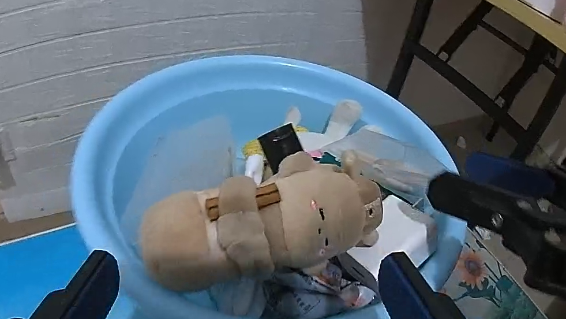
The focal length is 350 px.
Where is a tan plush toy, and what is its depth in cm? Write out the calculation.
Position in the image: (236, 230)
Opposite edges: (245, 176), (275, 267)
Size in pixels = √((275 - 245)² + (267 - 176)²) = 96 px
Actual size ≈ 3.9 cm
Depth = focal length × actual size / size in pixels = 350 × 3.9 / 96 = 14.2 cm
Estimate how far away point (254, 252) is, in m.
0.134
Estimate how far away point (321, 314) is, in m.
0.163
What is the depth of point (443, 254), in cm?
16.3
